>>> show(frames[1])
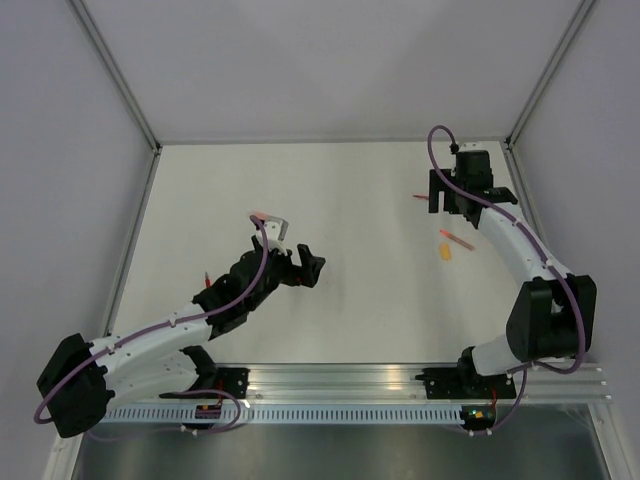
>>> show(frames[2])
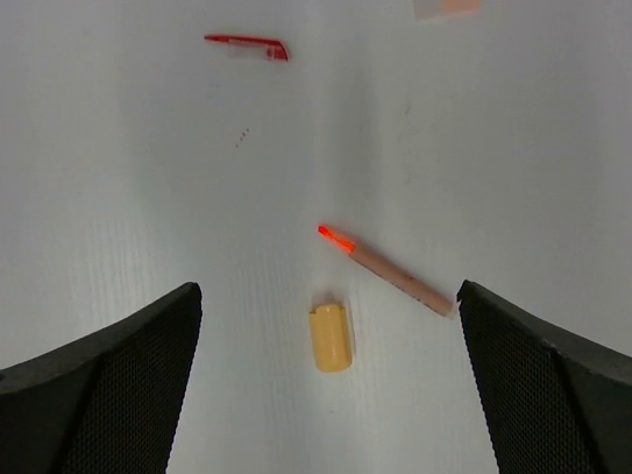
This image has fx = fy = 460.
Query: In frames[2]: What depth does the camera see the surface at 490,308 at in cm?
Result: About 12.0 cm.
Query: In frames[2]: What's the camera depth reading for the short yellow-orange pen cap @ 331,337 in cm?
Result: About 28.2 cm.
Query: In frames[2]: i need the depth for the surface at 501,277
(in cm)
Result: About 30.3 cm.
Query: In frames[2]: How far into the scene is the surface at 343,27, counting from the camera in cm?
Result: About 28.4 cm.
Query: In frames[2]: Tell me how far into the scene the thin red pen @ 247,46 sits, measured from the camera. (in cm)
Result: About 28.1 cm.
